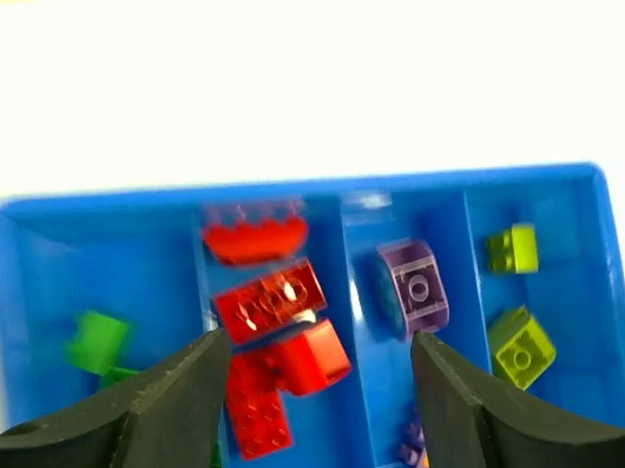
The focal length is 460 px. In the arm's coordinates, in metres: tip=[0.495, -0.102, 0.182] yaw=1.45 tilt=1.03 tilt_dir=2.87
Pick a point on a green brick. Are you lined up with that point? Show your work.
Green brick: at (521, 348)
Going straight down, the gripper lands at: (277, 344)
Offset right in the image ≈ 0.168 m
Offset up in the image ≈ -0.004 m
Image right, in the arm's axes = (cos(yaw), sin(yaw)) = (cos(1.45), sin(1.45)) = (0.121, 0.993)
Image up, in the arm's axes = (-sin(yaw), cos(yaw)) = (-0.993, 0.121)
Move = offset right · image right + offset up · image up = 0.168 · (0.121, 0.993) + (-0.004) · (-0.993, 0.121) = (0.024, 0.166) m
Goal = tip + move = (0.495, -0.102) + (0.024, 0.166) = (0.519, 0.064) m
Length of the move = √(0.024² + 0.166²) = 0.168 m
Lined up (within 0.02 m)? 0.168 ≥ 0.02, so no
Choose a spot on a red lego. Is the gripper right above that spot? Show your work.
Red lego: at (260, 307)
Going straight down, the gripper lands at: (277, 344)
Offset right in the image ≈ -0.009 m
Offset up in the image ≈ 0.024 m
Image right, in the arm's axes = (cos(yaw), sin(yaw)) = (cos(1.45), sin(1.45)) = (0.121, 0.993)
Image up, in the arm's axes = (-sin(yaw), cos(yaw)) = (-0.993, 0.121)
Move = offset right · image right + offset up · image up = -0.009 · (0.121, 0.993) + 0.024 · (-0.993, 0.121) = (-0.025, -0.006) m
Goal = tip + move = (0.495, -0.102) + (-0.025, -0.006) = (0.470, -0.108) m
Length of the move = √((-0.025)² + (-0.006)²) = 0.026 m
Lined up (within 0.02 m)? 0.026 ≥ 0.02, so no
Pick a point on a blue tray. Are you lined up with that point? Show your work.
Blue tray: at (124, 256)
Going straight down, the gripper lands at: (277, 344)
Offset right in the image ≈ -0.092 m
Offset up in the image ≈ 0.056 m
Image right, in the arm's axes = (cos(yaw), sin(yaw)) = (cos(1.45), sin(1.45)) = (0.121, 0.993)
Image up, in the arm's axes = (-sin(yaw), cos(yaw)) = (-0.993, 0.121)
Move = offset right · image right + offset up · image up = -0.092 · (0.121, 0.993) + 0.056 · (-0.993, 0.121) = (-0.067, -0.085) m
Goal = tip + move = (0.495, -0.102) + (-0.067, -0.085) = (0.428, -0.187) m
Length of the move = √((-0.067)² + (-0.085)²) = 0.108 m
Lined up (within 0.02 m)? 0.108 ≥ 0.02, so no
